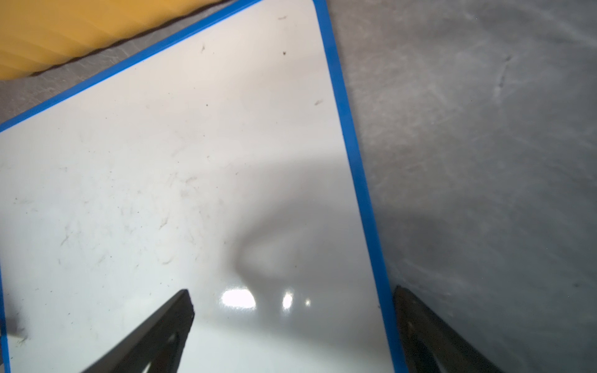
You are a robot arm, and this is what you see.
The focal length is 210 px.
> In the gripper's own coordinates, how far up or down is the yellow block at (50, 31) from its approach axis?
up 108 mm
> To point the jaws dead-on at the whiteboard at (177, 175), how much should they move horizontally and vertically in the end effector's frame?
left 73 mm / up 33 mm
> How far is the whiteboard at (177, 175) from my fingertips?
about 98 mm
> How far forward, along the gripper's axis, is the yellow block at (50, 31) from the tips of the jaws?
about 88 mm
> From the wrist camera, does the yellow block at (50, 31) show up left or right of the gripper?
left
